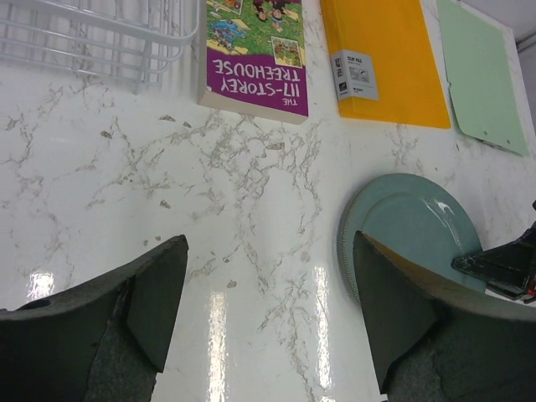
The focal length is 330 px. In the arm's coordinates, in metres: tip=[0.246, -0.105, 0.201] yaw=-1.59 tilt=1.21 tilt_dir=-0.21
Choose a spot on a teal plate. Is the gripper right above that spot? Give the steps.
Teal plate: pixel (403, 209)
Going straight down, the gripper lands at: (182, 271)
Gap right in the image ≈ 0.291 m
Gap up in the image ≈ 0.092 m
Image right, in the arm's axes = (cos(yaw), sin(yaw)) = (cos(-1.59), sin(-1.59)) = (-0.019, -1.000)
Image up, in the arm's axes = (-sin(yaw), cos(yaw)) = (1.000, -0.019)
Move = gap right × image right + gap up × image up = 0.291 × (-0.019, -1.000) + 0.092 × (1.000, -0.019) = (0.086, -0.293) m
Target = tip + move = (0.246, -0.105) + (0.086, -0.293) = (0.332, -0.398) m
Length of the move = √(0.086² + (-0.293)²) = 0.305 m
Lined up (within 0.02 m)? 0.305 ≥ 0.02, so no
